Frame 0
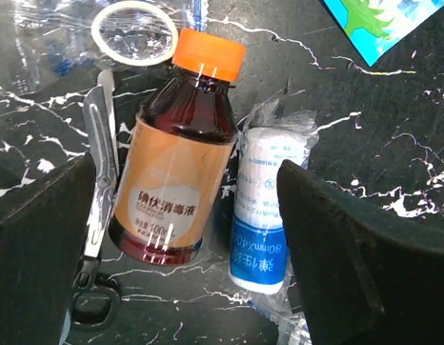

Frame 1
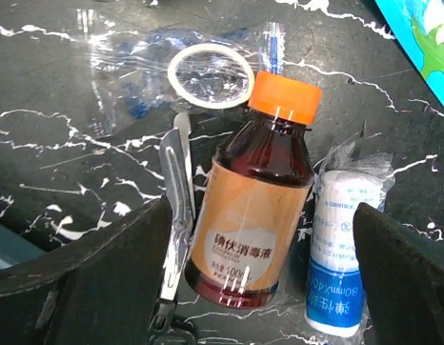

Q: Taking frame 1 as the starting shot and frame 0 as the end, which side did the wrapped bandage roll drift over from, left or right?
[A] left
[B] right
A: B
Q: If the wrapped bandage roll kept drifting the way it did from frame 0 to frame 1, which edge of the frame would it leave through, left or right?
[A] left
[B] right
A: B
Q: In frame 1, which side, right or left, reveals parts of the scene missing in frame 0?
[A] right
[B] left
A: B
